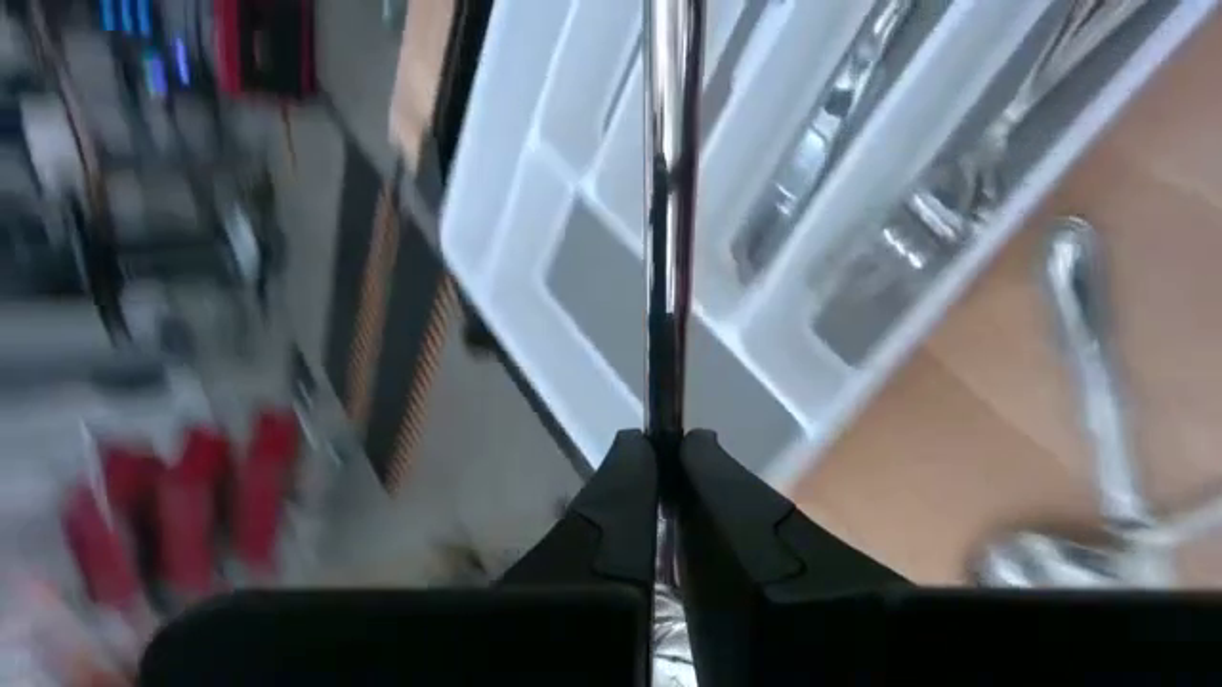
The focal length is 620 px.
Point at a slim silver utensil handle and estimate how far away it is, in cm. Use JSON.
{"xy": [1075, 283], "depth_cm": 21.9}
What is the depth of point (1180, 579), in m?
0.21
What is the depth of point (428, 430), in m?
2.91
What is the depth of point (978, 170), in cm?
21.8
